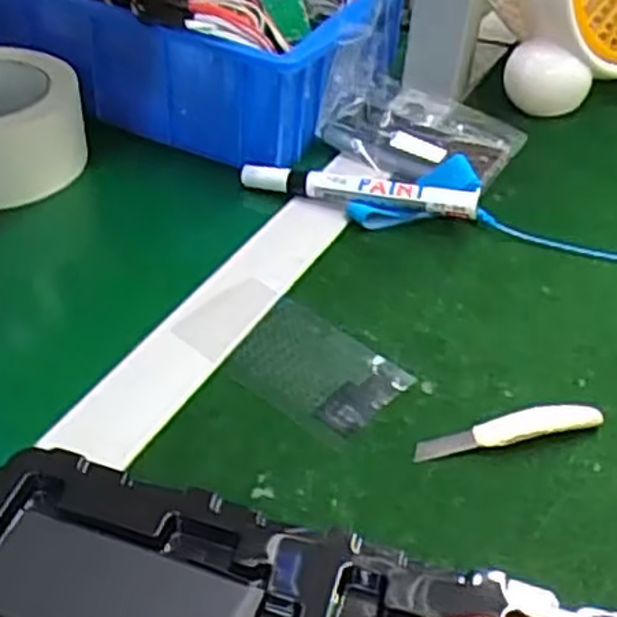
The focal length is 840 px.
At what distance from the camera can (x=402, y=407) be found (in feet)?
1.262

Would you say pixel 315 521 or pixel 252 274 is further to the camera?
pixel 252 274

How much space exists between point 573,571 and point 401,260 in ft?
0.637

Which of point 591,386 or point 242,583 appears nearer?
point 242,583

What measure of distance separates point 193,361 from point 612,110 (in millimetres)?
379

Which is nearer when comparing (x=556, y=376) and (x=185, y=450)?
(x=185, y=450)

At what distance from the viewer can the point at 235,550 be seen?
31.9cm

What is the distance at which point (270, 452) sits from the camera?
36.0 cm

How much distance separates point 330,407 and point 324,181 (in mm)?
160

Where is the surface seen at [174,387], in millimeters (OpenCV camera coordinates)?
(-62, 37, 388)

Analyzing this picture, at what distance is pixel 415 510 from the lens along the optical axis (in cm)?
34.3

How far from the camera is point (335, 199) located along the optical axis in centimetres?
49.2

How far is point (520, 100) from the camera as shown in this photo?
60.5 cm

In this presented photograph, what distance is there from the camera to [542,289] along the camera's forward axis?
45.4 cm

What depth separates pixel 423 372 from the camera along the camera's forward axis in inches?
15.85

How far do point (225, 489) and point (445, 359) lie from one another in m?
0.129

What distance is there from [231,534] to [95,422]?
0.084 meters

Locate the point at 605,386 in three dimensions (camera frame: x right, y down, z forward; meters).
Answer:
(0.142, 0.037, 0.404)

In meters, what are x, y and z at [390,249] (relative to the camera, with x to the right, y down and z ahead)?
(0.046, -0.033, 0.471)

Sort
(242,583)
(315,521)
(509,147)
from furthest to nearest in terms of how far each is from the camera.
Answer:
(509,147)
(315,521)
(242,583)

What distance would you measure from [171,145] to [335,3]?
13.7cm

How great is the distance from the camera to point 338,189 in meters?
0.490

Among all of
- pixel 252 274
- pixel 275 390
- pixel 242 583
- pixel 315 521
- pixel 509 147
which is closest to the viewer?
pixel 242 583
